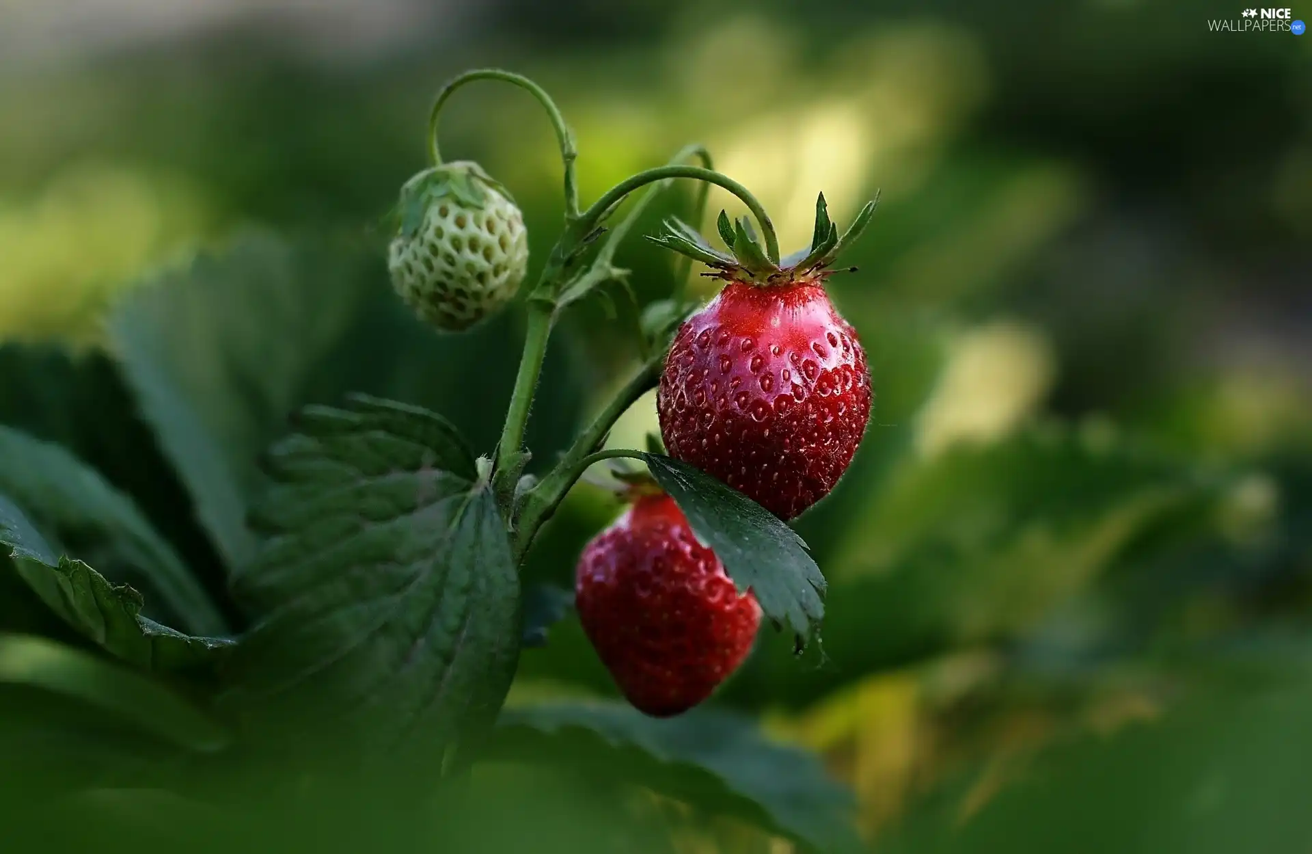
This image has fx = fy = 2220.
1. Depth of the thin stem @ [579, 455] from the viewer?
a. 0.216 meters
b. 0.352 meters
a
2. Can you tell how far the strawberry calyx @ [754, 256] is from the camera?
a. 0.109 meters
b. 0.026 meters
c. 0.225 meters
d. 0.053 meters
c
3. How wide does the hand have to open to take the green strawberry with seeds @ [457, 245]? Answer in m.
0.014 meters.
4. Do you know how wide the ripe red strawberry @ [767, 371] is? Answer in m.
0.021 meters.
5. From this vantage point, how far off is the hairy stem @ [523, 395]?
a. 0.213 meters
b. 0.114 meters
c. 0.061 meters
a
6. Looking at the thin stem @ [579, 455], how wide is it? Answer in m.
0.002 meters.
